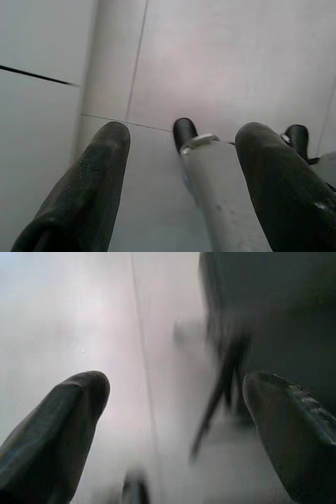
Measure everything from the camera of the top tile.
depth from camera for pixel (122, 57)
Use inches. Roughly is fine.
24 inches
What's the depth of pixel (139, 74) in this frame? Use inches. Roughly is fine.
24 inches
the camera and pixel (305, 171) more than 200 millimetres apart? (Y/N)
N
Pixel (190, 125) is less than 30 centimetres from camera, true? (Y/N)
N
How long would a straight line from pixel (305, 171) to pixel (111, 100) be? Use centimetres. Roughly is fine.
60 centimetres
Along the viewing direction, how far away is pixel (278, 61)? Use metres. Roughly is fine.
0.60 metres
